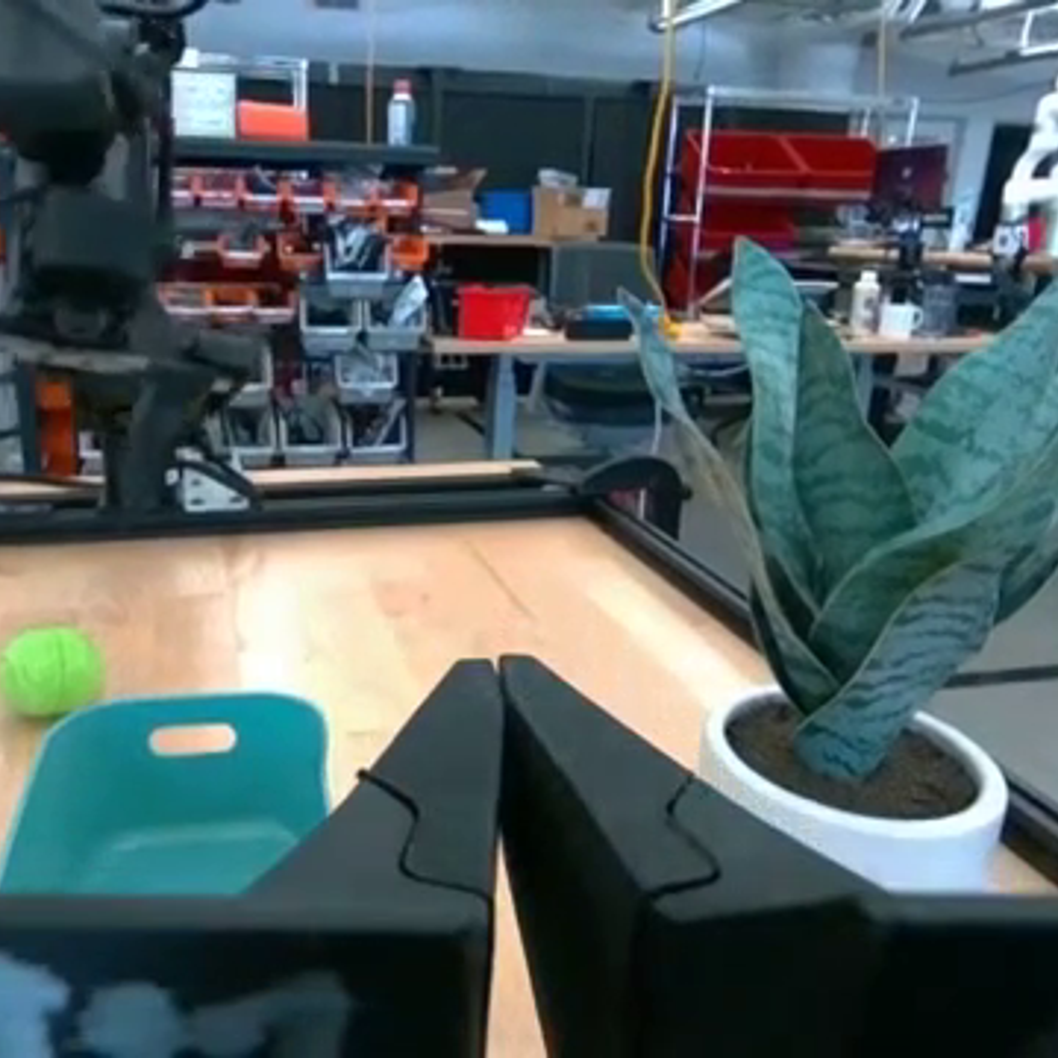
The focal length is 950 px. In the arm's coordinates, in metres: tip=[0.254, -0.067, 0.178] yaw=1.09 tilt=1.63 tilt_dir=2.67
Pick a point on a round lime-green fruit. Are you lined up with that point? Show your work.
Round lime-green fruit: pixel (51, 671)
Spot straight below the gripper: below the image
Offset right in the image ≈ -0.180 m
Offset up in the image ≈ 0.323 m
Image right, in the arm's axes = (cos(yaw), sin(yaw)) = (cos(1.09), sin(1.09)) = (0.462, 0.887)
Image up, in the arm's axes = (-sin(yaw), cos(yaw)) = (-0.887, 0.462)
Move = offset right × image right + offset up × image up = -0.180 × (0.462, 0.887) + 0.323 × (-0.887, 0.462) = (-0.370, -0.010) m
Goal = tip + move = (0.254, -0.067) + (-0.370, -0.010) = (-0.116, -0.077) m
Length of the move = √((-0.370)² + (-0.010)²) = 0.370 m
Lined up (within 0.02 m)? 0.370 ≥ 0.02, so no
